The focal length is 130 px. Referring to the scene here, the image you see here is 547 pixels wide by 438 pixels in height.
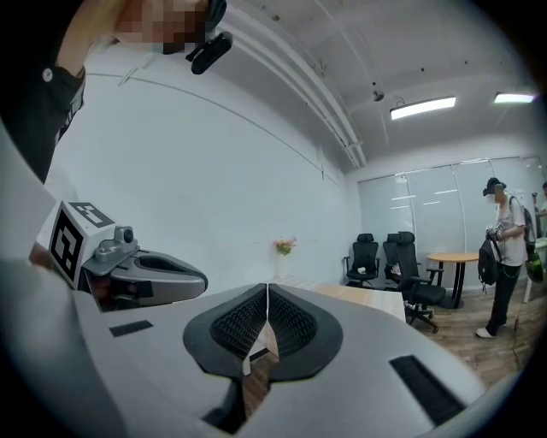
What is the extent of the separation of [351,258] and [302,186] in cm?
209.1

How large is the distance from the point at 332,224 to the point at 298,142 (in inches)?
52.50

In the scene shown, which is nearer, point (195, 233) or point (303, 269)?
point (195, 233)

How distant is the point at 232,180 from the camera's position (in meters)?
0.883

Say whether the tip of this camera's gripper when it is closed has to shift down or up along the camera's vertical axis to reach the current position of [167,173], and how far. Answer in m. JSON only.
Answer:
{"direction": "up", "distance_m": 0.311}

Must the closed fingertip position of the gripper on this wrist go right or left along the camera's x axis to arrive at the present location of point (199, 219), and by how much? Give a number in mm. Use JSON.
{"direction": "left", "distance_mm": 430}

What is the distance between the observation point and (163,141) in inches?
22.39

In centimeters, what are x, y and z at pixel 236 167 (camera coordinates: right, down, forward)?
(-27.4, -38.6, 91.2)

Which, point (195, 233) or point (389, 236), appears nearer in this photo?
point (195, 233)

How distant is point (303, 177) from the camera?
1.526 metres

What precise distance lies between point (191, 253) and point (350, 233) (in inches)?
117.19

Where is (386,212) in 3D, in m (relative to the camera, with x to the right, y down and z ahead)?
(2.354, -0.125, 2.163)

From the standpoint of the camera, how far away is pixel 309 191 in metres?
1.589

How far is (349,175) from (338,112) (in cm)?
176.2

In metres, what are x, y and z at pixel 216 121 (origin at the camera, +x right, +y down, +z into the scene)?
(-0.430, -0.742, 0.809)

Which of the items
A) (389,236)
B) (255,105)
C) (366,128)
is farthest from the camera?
(366,128)

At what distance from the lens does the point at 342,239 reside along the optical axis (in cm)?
227.3

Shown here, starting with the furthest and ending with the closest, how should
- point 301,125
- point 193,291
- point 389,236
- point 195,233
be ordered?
point 389,236 > point 301,125 > point 195,233 > point 193,291

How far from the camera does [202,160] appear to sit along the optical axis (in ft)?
2.436

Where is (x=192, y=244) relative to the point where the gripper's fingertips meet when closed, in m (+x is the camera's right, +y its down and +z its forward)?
(-0.455, 0.095, 0.563)

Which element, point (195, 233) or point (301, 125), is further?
point (301, 125)

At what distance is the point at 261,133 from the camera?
1119 millimetres

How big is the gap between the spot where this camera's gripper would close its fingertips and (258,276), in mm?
942

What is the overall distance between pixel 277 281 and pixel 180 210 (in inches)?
33.12

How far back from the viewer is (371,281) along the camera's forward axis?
2148mm

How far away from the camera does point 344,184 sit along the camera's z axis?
9.077 feet

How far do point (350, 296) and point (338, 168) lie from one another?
2.750 meters
